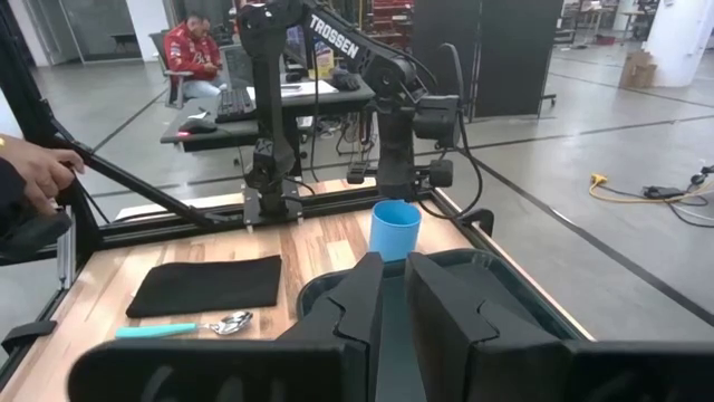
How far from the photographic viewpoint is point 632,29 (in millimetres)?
5381

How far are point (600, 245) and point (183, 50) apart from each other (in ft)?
11.45

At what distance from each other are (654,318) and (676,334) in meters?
0.09

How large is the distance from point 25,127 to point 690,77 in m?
6.30

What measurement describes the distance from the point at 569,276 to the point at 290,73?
170.2cm

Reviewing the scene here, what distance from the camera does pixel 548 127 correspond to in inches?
152.59

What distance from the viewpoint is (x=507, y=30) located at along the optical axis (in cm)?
362.2

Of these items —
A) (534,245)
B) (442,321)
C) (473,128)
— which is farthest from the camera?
(473,128)

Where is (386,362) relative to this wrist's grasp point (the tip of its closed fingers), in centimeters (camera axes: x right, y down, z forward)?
(2.5, 18.8, 36.1)

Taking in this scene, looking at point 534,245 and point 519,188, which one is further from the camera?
point 519,188

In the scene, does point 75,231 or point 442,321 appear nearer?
point 442,321

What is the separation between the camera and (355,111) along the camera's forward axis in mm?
1250

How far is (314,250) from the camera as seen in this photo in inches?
27.38

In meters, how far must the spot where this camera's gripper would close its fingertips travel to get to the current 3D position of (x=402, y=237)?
0.53

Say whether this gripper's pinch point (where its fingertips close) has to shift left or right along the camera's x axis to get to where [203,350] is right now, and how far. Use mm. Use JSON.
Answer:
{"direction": "left", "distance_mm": 26}

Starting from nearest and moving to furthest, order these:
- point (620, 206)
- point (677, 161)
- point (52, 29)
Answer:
1. point (620, 206)
2. point (677, 161)
3. point (52, 29)

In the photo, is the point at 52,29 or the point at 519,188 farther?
the point at 52,29

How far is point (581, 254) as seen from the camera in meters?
2.03

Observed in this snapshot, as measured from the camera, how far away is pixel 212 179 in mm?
2906

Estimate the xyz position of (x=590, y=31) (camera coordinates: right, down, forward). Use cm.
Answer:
(356.2, -263.9, 551.4)

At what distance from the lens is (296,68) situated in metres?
1.50

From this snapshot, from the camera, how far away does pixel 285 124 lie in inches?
48.39

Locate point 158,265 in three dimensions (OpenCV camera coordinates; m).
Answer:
(-0.372, 0.114, 0.671)

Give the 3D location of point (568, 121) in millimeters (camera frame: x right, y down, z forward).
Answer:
(2347, -924, 4034)

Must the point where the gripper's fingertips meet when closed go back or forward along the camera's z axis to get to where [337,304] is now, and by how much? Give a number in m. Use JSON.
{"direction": "back", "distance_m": 0.038}

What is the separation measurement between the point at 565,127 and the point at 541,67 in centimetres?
68.5

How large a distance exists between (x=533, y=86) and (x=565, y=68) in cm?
237.2
